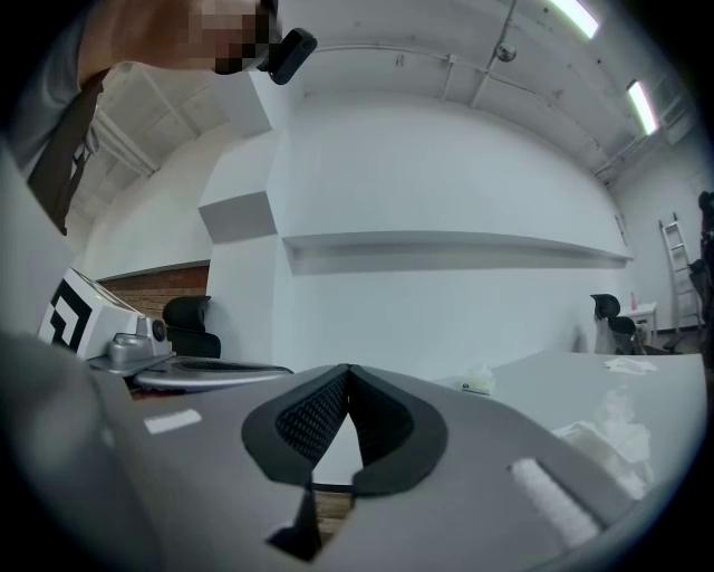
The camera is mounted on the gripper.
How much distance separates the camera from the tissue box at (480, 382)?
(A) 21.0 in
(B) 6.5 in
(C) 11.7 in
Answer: A
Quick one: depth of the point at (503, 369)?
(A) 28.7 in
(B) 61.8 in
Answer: A
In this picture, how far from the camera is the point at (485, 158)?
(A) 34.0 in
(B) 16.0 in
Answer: A
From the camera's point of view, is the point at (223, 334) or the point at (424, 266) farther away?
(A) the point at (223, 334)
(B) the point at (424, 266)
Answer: B
